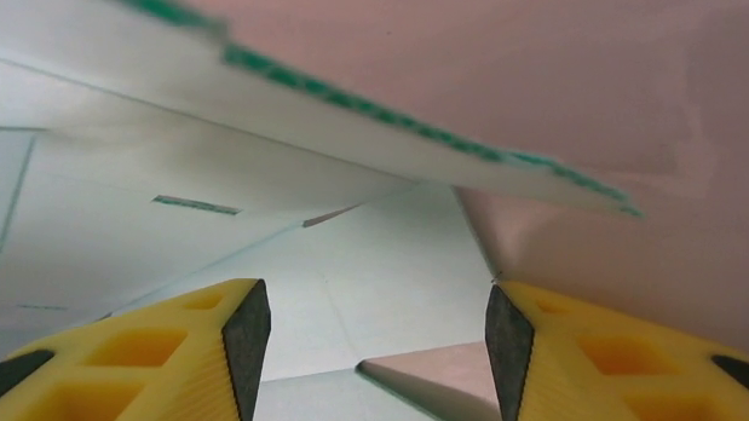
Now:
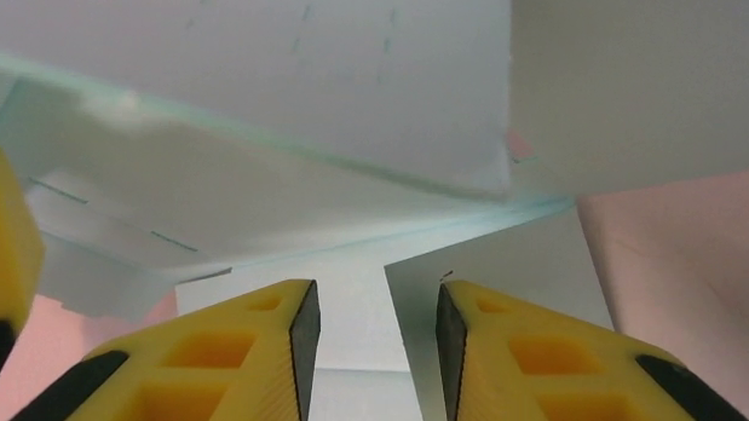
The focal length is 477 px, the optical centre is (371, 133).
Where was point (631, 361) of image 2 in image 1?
on the gripper
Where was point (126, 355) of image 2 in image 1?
on the gripper
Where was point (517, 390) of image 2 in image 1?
on the gripper
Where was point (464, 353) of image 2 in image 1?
on the gripper
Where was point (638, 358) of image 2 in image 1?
on the gripper
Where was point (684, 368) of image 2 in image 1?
on the gripper
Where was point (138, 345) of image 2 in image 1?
on the gripper
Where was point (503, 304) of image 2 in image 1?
on the gripper
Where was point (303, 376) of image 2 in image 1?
on the gripper
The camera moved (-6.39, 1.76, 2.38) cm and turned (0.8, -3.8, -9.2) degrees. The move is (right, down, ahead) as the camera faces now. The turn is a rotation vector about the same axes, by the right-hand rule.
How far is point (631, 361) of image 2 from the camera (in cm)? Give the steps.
In image 1: it moves with the camera, so can't triangulate
Depth by eye ≈ 6.1 cm
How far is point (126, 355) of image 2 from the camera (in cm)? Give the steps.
In image 1: it moves with the camera, so can't triangulate
Depth by eye ≈ 6.3 cm
